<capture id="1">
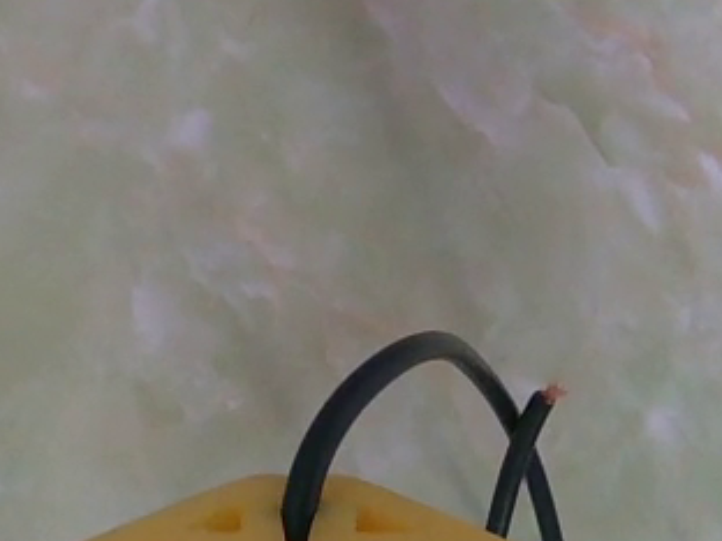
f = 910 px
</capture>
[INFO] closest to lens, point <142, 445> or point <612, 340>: point <142, 445>
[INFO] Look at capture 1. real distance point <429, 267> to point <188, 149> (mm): 61
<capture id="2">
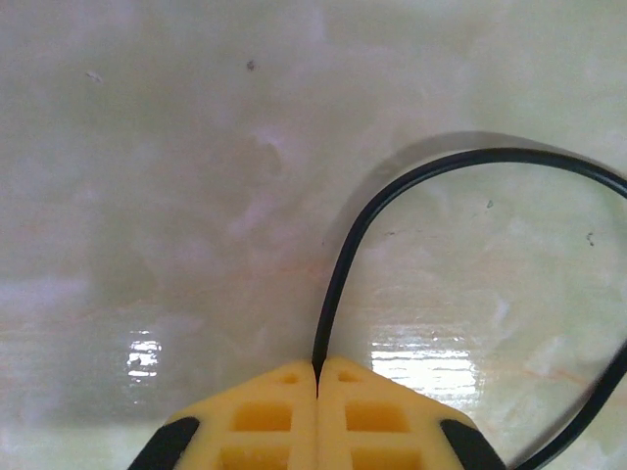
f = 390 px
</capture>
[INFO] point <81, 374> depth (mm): 87
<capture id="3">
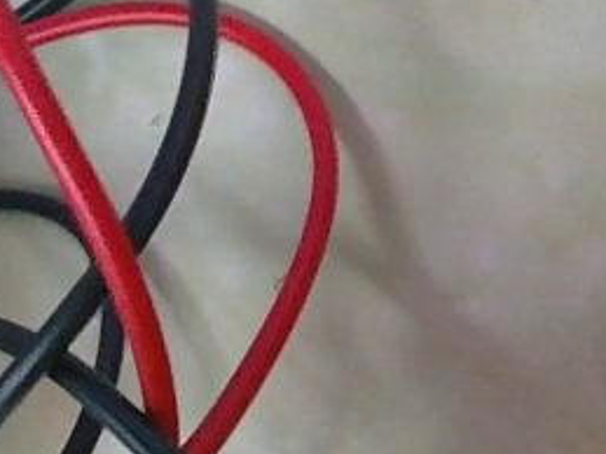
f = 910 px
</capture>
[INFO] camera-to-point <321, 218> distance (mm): 113
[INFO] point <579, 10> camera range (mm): 105
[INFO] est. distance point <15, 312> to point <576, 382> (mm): 78
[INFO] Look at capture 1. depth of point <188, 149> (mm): 196
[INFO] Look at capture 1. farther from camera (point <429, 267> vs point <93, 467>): point <429, 267>
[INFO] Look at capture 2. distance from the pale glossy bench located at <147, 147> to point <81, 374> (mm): 54
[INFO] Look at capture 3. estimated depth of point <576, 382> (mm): 103
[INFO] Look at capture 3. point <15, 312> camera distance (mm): 132
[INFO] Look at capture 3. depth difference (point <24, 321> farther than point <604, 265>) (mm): 29
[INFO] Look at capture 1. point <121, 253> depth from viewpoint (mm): 189
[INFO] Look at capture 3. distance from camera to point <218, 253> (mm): 121
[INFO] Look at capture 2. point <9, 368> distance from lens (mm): 85
